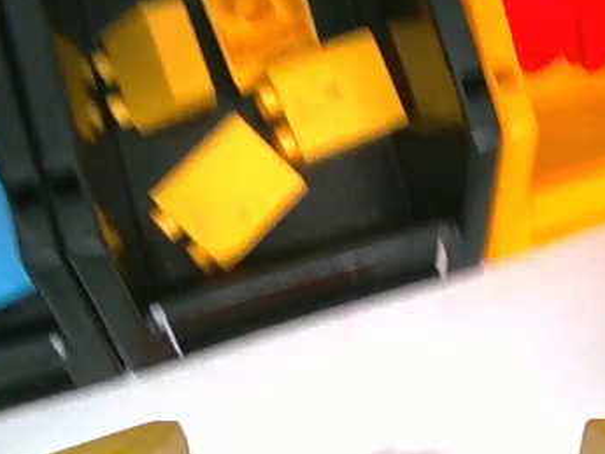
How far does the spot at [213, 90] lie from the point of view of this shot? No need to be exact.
0.23 m.
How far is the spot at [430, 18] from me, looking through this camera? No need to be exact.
0.19 m.
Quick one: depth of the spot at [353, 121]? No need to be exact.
0.23 m.
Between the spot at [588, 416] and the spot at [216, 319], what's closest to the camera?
The spot at [216, 319].
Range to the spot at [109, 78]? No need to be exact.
0.24 m.
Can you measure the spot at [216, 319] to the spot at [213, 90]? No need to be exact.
0.07 m.
